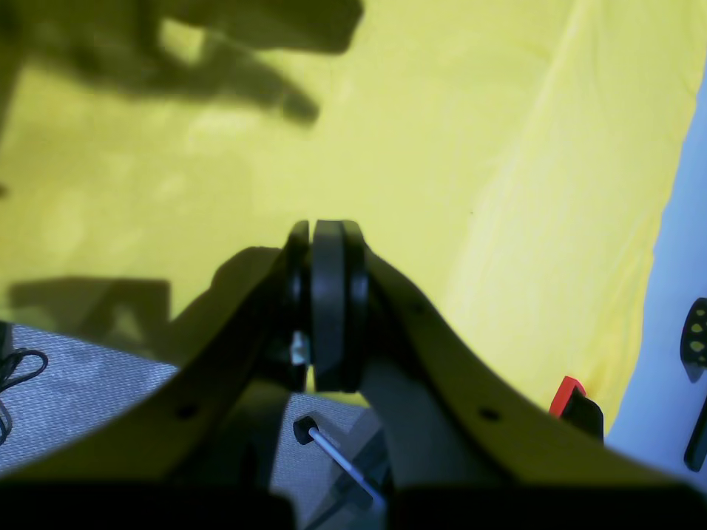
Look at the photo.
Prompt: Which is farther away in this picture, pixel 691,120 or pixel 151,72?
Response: pixel 691,120

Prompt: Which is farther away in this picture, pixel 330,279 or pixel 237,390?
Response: pixel 330,279

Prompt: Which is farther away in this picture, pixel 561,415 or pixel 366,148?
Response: pixel 561,415

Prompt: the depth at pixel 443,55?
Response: 19.7 cm

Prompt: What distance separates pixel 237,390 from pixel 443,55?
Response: 19.0 cm

